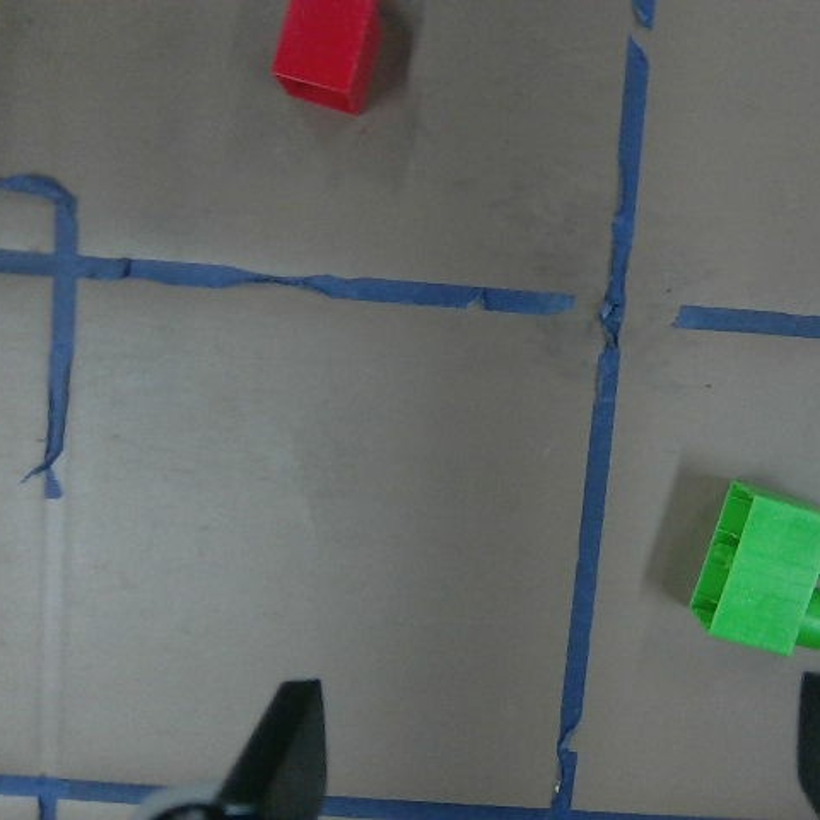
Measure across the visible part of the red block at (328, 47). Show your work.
Real span: about 3.8 cm
Opposite edges: (280, 36), (375, 59)
Apparent span = sqrt((375 - 280)^2 + (59 - 36)^2) = 98 px
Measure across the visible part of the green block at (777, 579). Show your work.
Real span: about 6.4 cm
Opposite edges: (754, 647), (803, 503)
Apparent span = sqrt((803 - 754)^2 + (647 - 503)^2) = 152 px
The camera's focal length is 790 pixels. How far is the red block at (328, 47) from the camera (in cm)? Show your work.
Distance = focal length * real span / apparent span = 790 * 3.8 / 98 = 30.6 cm
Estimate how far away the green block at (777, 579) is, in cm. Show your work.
Distance = focal length * real span / apparent span = 790 * 6.4 / 152 = 33.3 cm
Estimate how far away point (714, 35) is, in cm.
33.8
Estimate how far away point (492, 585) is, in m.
0.36
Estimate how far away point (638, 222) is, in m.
0.35
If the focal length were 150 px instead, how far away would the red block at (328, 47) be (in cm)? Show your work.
Distance = focal length * real span / apparent span = 150 * 3.8 / 98 = 5.8 cm
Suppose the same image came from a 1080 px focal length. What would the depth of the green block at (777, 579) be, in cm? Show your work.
Distance = focal length * real span / apparent span = 1080 * 6.4 / 152 = 45.5 cm
